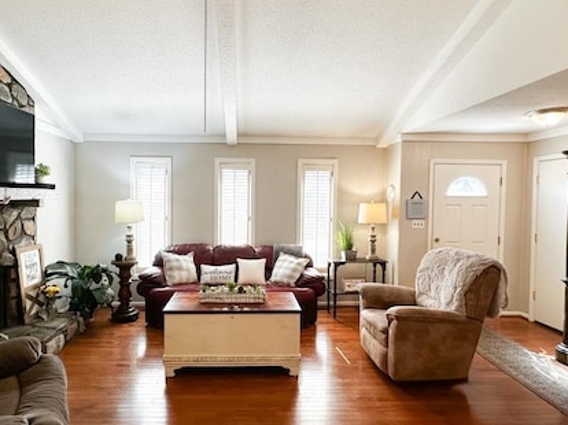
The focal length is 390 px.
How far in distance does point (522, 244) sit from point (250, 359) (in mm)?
3922

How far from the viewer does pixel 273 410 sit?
9.08 feet

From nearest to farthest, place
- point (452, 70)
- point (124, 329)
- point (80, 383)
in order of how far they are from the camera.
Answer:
point (80, 383), point (452, 70), point (124, 329)

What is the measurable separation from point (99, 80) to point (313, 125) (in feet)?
8.53

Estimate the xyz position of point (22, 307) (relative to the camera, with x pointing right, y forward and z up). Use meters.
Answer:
(-2.60, 3.69, -0.94)

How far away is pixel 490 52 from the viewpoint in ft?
10.3

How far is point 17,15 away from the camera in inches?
115

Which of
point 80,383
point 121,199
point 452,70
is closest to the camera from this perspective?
point 80,383

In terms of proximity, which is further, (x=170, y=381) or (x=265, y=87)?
(x=265, y=87)

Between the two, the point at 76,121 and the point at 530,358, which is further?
the point at 76,121

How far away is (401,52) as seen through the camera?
3.56 m

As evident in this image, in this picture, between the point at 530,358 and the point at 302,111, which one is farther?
the point at 302,111

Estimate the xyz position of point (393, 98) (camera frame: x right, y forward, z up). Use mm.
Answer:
(1187, 4408, 1267)

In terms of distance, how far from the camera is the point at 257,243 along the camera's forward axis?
554 centimetres

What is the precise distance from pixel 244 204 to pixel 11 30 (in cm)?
328

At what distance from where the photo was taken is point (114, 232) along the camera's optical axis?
208 inches

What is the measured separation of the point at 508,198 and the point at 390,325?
3015 mm

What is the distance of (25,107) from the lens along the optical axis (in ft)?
12.5

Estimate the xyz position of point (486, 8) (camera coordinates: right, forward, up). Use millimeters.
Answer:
(1443, 2920, 1468)

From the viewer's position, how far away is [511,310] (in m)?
5.33

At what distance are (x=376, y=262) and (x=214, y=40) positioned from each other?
3.33 meters

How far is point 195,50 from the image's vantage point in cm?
346

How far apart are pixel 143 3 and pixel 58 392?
2.72m
